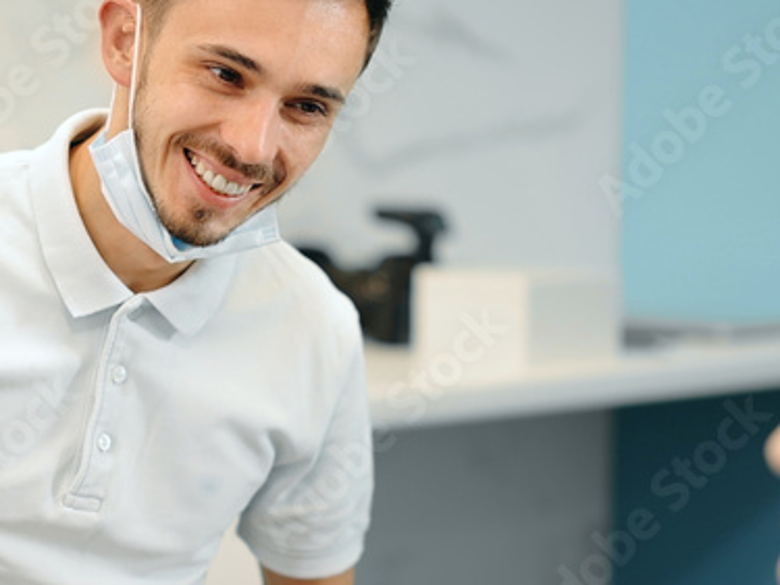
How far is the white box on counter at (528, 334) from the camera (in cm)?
191.9
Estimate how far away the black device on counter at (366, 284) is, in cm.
216.0
